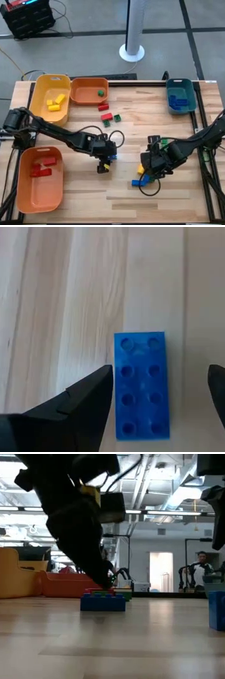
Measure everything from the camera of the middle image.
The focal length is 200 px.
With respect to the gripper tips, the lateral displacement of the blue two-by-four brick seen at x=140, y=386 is 1 cm left.
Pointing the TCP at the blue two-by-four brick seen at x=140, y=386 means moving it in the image down.
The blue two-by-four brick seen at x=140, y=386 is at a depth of 12 cm.
